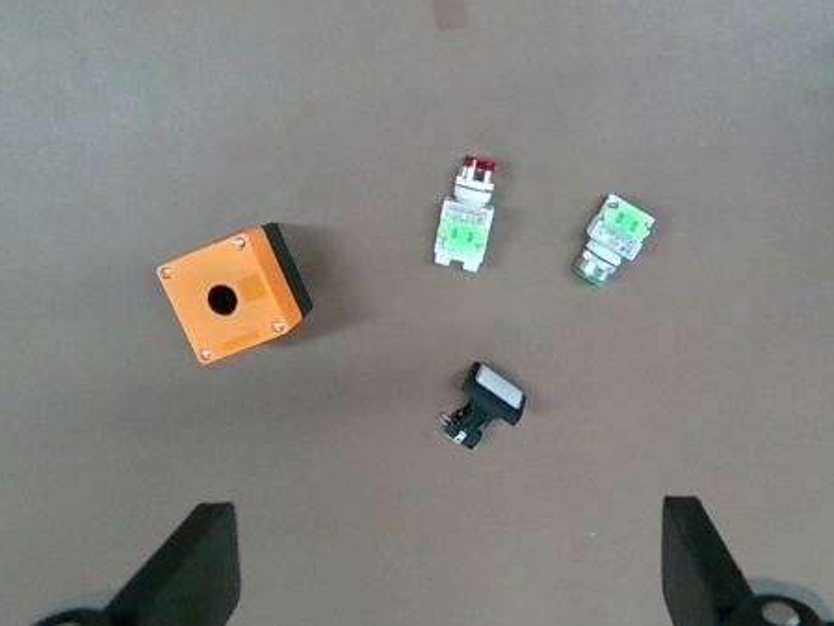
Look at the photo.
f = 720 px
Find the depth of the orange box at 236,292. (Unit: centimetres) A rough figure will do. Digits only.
50
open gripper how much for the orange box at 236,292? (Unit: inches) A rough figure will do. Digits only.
3
